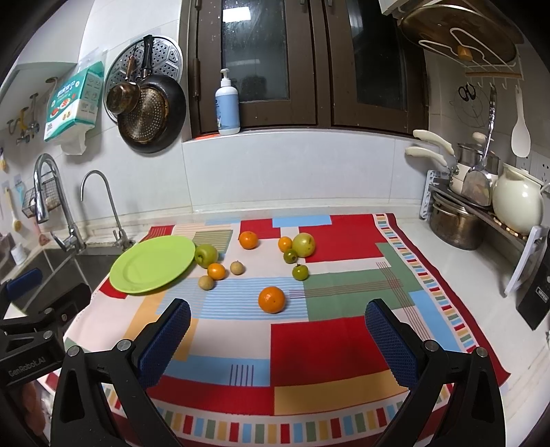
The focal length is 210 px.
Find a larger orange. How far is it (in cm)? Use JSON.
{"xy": [271, 299], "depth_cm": 29.6}
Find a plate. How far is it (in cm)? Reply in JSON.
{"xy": [137, 275], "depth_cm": 38.5}
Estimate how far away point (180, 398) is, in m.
0.179
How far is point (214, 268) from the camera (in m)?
0.374
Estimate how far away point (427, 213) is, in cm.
55.5
